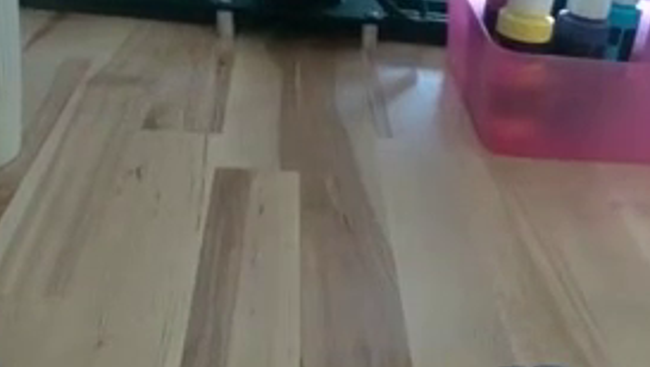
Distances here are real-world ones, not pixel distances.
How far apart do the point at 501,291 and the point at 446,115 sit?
19.1 centimetres

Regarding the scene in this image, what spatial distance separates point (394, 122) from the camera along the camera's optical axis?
19.48 inches

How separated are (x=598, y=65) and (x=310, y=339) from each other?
241mm

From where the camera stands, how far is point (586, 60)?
0.433m

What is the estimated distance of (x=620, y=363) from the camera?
1.003ft

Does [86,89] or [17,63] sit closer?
[17,63]

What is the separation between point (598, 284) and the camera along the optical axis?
35.3 cm

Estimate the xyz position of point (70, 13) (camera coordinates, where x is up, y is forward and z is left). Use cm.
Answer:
(12.0, 61.3, 17.7)

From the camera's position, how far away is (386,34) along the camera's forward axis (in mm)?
623

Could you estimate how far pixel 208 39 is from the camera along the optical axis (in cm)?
59.3

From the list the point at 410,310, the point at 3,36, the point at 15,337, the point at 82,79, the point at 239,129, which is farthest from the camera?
the point at 82,79

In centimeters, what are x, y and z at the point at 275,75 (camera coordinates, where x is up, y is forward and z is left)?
(7.2, 54.7, 3.0)

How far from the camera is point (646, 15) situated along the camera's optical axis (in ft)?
1.868

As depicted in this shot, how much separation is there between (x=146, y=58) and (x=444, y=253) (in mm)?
274

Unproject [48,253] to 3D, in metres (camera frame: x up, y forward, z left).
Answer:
(-0.031, 0.356, 0.115)

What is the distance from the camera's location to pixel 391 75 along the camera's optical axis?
561 millimetres

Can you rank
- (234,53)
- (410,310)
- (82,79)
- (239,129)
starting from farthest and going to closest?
1. (234,53)
2. (82,79)
3. (239,129)
4. (410,310)

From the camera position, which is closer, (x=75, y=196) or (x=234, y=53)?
(x=75, y=196)

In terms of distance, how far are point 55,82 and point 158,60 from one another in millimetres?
70

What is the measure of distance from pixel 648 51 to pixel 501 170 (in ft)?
0.606

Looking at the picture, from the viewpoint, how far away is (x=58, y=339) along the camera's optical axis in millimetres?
307

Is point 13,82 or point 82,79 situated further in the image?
point 82,79

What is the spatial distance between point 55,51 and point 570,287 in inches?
14.61
